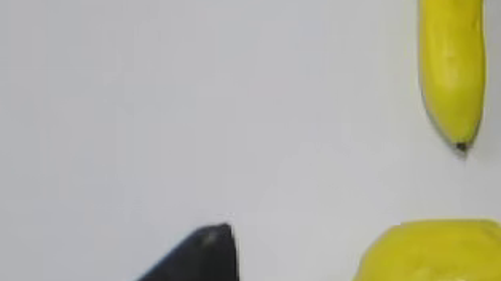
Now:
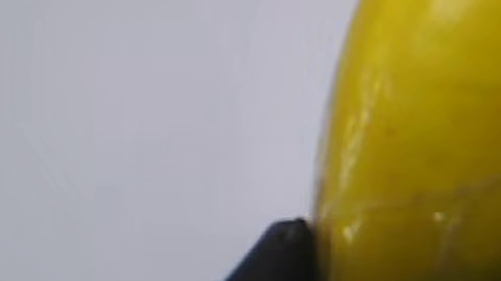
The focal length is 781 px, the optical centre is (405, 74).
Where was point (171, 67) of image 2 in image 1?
out of view
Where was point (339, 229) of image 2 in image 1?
moved
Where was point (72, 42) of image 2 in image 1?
out of view
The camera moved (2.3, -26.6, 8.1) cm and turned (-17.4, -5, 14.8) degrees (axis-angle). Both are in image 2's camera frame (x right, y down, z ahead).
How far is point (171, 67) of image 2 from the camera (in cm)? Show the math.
Match in image 1: out of view, so can't triangulate
Depth by eye ≈ 32.9 cm
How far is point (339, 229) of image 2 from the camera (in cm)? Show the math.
Match in image 1: it moved, so can't triangulate
Depth by eye ≈ 9.6 cm
